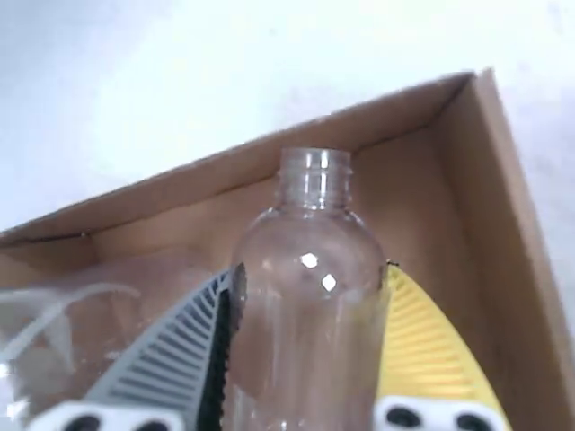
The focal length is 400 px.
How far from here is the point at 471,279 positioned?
0.153m

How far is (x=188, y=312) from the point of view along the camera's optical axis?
0.341 ft

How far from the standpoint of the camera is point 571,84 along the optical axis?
0.438ft

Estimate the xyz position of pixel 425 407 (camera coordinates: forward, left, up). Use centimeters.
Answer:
(7.6, -2.6, -3.5)

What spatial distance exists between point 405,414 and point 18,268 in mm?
169

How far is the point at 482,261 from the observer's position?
0.139 m

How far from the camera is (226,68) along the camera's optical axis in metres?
0.165

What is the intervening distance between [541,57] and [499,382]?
116 mm

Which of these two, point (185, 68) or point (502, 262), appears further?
point (185, 68)

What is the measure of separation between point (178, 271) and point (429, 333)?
0.110 metres

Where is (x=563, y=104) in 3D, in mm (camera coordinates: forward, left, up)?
(134, -91, 37)

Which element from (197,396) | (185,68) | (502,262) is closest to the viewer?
(197,396)

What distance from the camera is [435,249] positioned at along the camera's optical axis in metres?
0.155

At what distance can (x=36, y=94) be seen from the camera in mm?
186

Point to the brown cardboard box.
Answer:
(467, 206)

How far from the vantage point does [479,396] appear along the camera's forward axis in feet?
0.264

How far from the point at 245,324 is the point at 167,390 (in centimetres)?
2.6

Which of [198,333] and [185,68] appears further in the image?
[185,68]
